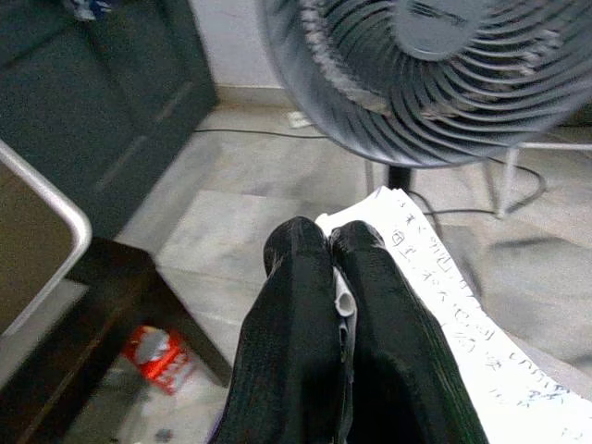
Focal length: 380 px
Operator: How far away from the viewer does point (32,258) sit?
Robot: Approx. 32.7 cm.
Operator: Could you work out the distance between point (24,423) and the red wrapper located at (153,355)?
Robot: Approx. 37.2 cm.
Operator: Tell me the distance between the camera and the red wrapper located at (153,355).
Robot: Approx. 72.8 cm.
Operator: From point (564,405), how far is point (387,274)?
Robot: Approx. 6.5 cm.
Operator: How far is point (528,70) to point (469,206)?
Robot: Approx. 79.4 cm.
